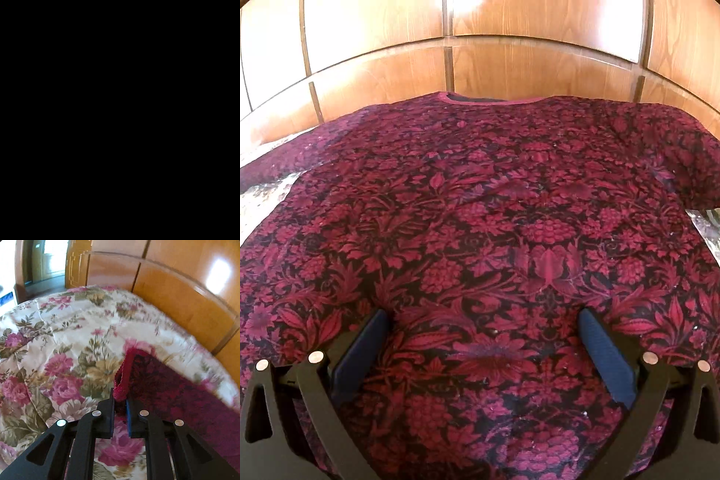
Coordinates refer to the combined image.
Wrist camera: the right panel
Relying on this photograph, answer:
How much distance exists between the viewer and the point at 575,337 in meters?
0.098

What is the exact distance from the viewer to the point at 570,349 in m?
0.094

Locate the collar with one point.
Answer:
(493, 103)

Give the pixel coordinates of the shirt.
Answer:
[482, 202]

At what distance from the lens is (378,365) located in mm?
91

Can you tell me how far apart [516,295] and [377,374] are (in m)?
0.080

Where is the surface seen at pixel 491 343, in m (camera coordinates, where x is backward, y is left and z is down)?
(-0.097, -0.005, 0.047)

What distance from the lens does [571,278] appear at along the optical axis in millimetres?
117

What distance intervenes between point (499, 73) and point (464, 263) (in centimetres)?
42.2

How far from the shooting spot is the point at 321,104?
0.445m

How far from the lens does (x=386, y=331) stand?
4.00 inches

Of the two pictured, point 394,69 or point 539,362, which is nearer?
point 539,362

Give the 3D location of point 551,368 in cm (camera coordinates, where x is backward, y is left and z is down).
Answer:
(-8.9, -3.2, 5.8)

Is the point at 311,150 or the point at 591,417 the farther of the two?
the point at 311,150

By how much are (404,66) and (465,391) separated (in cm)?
55.5

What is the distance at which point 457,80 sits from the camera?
0.391m

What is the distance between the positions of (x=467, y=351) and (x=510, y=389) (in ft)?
0.085

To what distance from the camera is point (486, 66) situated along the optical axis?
35.9 cm

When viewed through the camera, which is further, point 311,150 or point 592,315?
point 311,150
